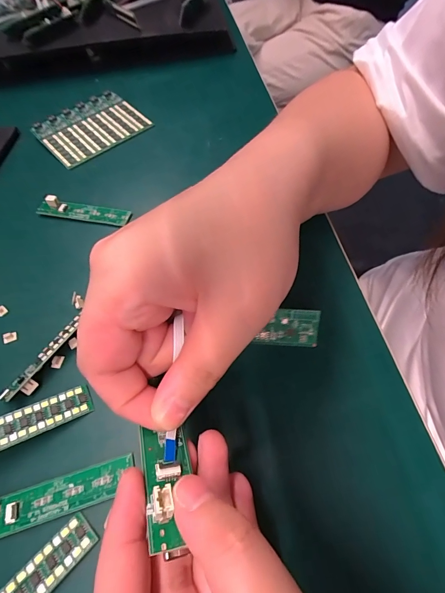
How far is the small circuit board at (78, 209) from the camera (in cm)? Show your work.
Edge pixels: (40, 204), (131, 218)
Real span: about 7.8 cm
Span in the image = sqrt((131 - 40)^2 + (218 - 204)^2) = 92 px
Focal length: about 320 px
Distance = focal length * real span / span in the image = 320 * 7.8 / 92 = 27.1 cm
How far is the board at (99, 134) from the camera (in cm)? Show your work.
Edge pixels: (31, 131), (152, 123)
Real span: about 13.0 cm
Span in the image = sqrt((152 - 31)^2 + (131 - 123)^2) = 121 px
Distance = focal length * real span / span in the image = 320 * 13.0 / 121 = 34.4 cm
